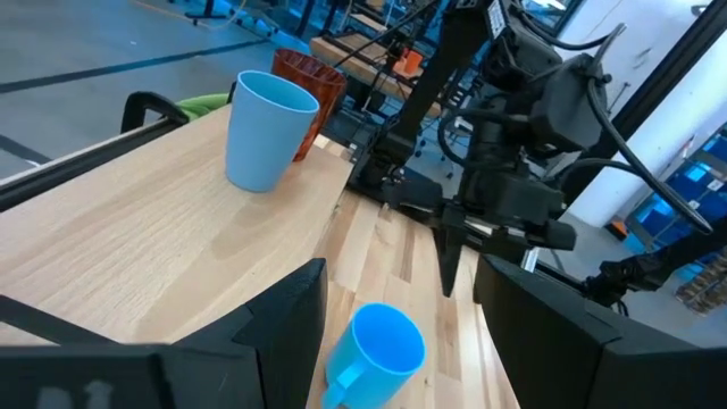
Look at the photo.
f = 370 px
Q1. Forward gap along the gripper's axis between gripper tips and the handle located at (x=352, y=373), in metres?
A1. Still 0.182 m.

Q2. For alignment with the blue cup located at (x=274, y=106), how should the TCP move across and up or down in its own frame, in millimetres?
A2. You'd move 92 mm left and 30 mm up.

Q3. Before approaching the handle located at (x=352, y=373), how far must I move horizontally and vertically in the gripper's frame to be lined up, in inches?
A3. You'd move 1.0 in left and 8.4 in down.

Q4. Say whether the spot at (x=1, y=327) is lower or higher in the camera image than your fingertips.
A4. In the camera image, the spot at (x=1, y=327) appears lower than the fingertips.

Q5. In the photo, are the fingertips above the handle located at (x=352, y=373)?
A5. Yes.

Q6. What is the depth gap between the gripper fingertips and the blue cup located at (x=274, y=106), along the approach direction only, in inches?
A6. The blue cup located at (x=274, y=106): 9.3 in.

